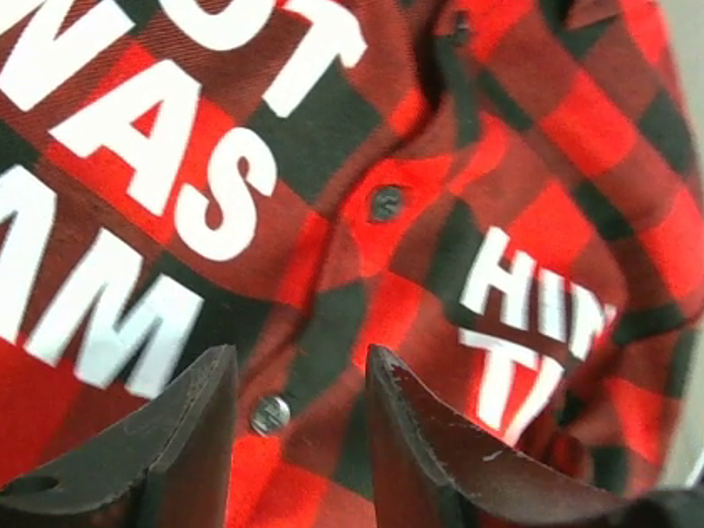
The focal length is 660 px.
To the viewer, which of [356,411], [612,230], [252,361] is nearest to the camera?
[252,361]

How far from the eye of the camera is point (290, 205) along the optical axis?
0.670ft

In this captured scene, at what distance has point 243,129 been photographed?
18.8 cm

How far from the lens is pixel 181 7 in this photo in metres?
0.173

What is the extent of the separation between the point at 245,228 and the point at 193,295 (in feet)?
0.085

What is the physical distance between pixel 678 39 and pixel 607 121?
0.499 feet

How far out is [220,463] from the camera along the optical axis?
11.9 cm

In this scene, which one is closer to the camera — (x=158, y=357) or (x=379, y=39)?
(x=158, y=357)

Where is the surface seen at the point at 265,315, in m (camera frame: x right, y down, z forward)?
(-0.025, 0.015, 0.187)

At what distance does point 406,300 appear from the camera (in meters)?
0.226

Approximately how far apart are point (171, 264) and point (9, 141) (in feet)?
0.169

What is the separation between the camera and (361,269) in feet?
0.702

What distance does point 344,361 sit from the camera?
7.97 inches

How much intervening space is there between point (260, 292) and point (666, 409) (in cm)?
24.4

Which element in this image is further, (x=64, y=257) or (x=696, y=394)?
(x=696, y=394)

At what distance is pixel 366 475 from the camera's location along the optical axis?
0.199m

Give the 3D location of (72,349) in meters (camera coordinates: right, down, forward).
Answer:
(-0.069, 0.021, 0.156)

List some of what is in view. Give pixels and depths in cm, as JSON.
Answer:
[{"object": "white lettering", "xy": [134, 160], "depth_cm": 16.5}]
